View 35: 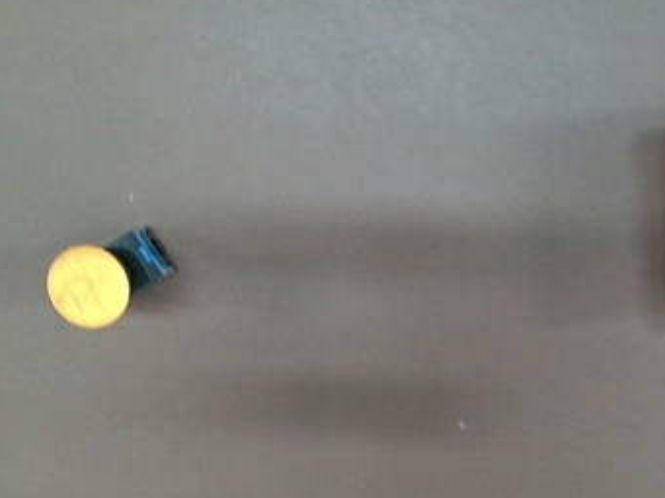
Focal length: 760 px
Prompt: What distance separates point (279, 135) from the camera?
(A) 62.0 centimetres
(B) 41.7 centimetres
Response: B

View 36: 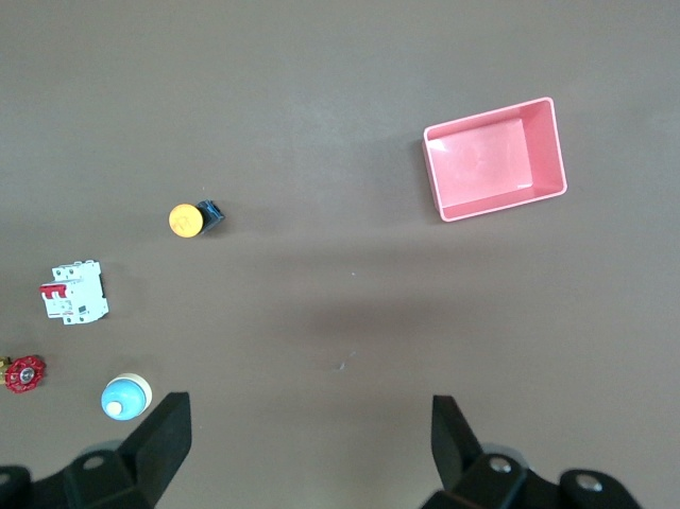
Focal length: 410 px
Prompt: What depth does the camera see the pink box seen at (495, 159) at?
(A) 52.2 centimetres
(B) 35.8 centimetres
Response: A

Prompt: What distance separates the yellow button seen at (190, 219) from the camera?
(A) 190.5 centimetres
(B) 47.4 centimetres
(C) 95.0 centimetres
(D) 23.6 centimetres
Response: B

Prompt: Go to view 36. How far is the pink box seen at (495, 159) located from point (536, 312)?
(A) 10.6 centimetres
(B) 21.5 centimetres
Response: B

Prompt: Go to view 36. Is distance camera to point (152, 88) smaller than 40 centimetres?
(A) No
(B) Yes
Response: A

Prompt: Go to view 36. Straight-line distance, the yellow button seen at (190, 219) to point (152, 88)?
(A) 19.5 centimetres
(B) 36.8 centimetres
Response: A

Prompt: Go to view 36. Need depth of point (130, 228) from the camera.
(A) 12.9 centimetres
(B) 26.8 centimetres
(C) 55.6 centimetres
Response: C

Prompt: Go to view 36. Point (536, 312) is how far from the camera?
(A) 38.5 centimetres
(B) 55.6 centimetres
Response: B

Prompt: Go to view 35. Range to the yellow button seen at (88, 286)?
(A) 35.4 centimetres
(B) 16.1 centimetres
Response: A

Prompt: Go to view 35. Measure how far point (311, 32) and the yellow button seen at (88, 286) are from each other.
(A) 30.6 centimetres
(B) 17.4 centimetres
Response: B

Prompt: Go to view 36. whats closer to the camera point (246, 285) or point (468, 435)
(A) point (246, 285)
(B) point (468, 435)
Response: B

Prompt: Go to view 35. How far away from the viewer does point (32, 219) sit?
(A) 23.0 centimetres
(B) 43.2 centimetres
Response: B

